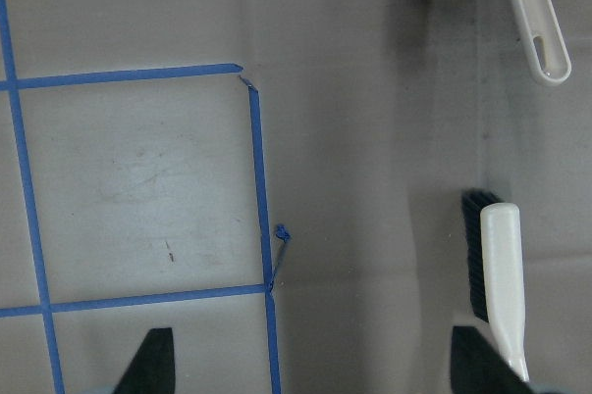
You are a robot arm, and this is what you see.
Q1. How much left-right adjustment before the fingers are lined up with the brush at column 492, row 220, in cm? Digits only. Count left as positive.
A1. -19.2

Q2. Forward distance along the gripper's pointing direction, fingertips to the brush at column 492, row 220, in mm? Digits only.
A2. 285

